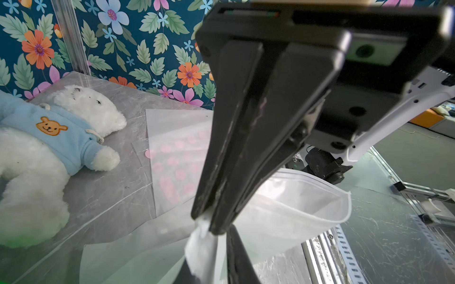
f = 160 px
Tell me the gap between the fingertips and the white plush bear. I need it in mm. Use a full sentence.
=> Distance from the claw tips to the white plush bear is estimated at 332 mm.
